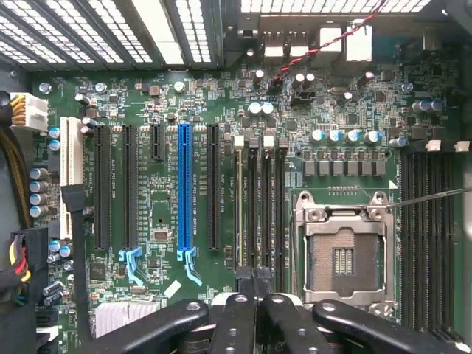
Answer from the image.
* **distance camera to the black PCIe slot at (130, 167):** 211 millimetres
